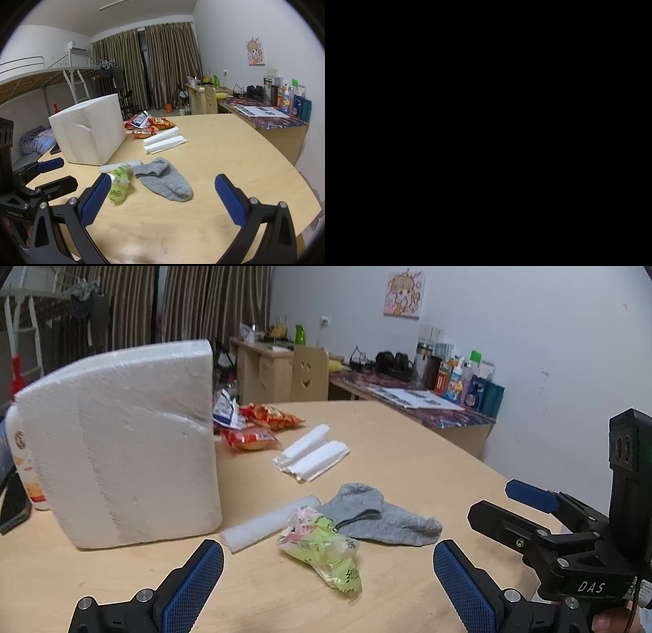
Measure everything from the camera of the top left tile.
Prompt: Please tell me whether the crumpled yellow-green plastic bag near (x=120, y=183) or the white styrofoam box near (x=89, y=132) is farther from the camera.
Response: The white styrofoam box.

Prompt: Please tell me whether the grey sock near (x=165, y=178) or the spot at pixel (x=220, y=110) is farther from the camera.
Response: The spot at pixel (x=220, y=110).

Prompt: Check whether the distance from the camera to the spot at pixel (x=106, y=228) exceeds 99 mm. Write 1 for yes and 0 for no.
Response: 1

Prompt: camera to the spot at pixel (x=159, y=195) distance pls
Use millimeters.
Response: 202 mm.

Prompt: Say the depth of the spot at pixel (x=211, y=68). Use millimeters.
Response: 2293 mm.

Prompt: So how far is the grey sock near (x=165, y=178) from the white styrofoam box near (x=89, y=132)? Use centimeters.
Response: 19.4 cm.

